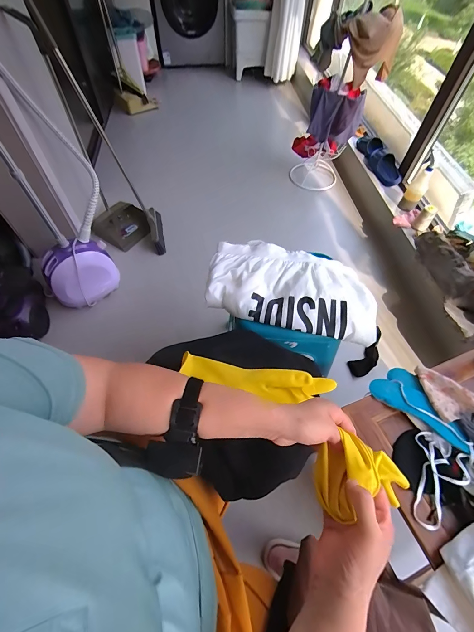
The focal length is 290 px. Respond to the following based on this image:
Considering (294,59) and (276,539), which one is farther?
(294,59)

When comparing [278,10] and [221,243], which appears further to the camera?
[278,10]

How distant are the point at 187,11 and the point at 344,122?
1374mm

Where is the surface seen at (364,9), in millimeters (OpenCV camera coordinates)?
(510, -1225, 1155)

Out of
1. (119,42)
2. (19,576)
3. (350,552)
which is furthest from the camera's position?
(119,42)

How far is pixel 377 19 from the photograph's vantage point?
3.509ft

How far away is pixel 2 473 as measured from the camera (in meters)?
0.182

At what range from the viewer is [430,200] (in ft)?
4.346

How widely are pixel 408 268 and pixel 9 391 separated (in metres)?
1.387

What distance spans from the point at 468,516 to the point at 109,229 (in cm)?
162.8

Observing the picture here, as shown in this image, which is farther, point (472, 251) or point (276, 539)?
point (472, 251)

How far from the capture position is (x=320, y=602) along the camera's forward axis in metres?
0.289

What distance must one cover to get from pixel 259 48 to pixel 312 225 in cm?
155.2

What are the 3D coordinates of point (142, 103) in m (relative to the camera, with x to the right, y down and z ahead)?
(-0.616, -1.384, 1.882)

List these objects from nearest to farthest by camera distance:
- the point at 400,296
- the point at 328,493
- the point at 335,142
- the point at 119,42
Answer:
the point at 328,493 → the point at 400,296 → the point at 335,142 → the point at 119,42

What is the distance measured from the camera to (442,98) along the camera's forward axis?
1.182 meters

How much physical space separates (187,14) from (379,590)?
2.712 meters

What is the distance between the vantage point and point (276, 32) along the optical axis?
2.019 m

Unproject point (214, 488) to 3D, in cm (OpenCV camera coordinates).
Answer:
(-3.5, 26.4, 44.1)

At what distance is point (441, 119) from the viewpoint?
1.230 meters

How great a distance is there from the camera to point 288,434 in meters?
0.364

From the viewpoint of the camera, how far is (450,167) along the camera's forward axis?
1.368 m

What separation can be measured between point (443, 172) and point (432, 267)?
453mm
